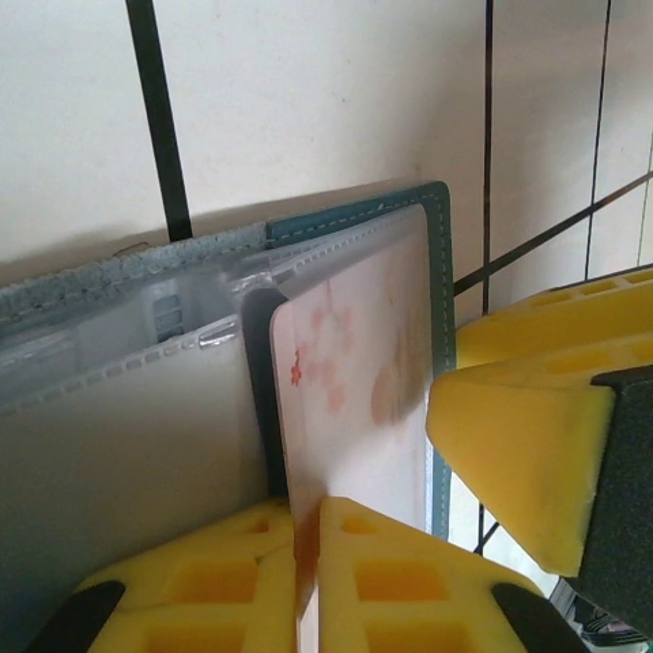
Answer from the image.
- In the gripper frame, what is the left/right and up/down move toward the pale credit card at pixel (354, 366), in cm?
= right 1, up 2
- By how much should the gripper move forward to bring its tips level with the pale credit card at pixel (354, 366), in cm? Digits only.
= 2
